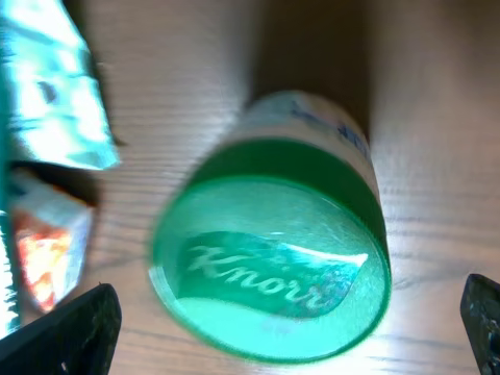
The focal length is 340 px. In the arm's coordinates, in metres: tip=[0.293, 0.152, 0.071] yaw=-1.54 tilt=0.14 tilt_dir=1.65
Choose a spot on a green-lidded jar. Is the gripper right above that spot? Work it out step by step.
Green-lidded jar: at (271, 270)
Spot straight below the gripper: (282, 310)
Gap right in the picture ≈ -0.003 m
Gap up in the picture ≈ 0.016 m
Picture right, in the arm's axes = (cos(yaw), sin(yaw)) = (cos(-1.54), sin(-1.54)) = (0.031, -1.000)
Picture up, in the arm's axes = (-sin(yaw), cos(yaw)) = (1.000, 0.031)
Move = gap right × picture right + gap up × picture up = -0.003 × (0.031, -1.000) + 0.016 × (1.000, 0.031) = (0.016, 0.003) m
Goal = tip + move = (0.293, 0.152) + (0.016, 0.003) = (0.309, 0.155) m
Length of the move = √(0.016² + 0.003²) = 0.016 m
Lined up (within 0.02 m)? 0.016 < 0.02, so yes
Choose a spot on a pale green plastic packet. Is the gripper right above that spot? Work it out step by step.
Pale green plastic packet: at (58, 123)
Spot straight below the gripper: (282, 310)
Gap right in the picture ≈ -0.111 m
Gap up in the picture ≈ 0.033 m
Picture right, in the arm's axes = (cos(yaw), sin(yaw)) = (cos(-1.54), sin(-1.54)) = (0.031, -1.000)
Picture up, in the arm's axes = (-sin(yaw), cos(yaw)) = (1.000, 0.031)
Move = gap right × picture right + gap up × picture up = -0.111 × (0.031, -1.000) + 0.033 × (1.000, 0.031) = (0.030, 0.112) m
Goal = tip + move = (0.293, 0.152) + (0.030, 0.112) = (0.323, 0.264) m
Length of the move = √(0.030² + 0.112²) = 0.116 m
Lined up (within 0.02 m)? 0.116 ≥ 0.02, so no
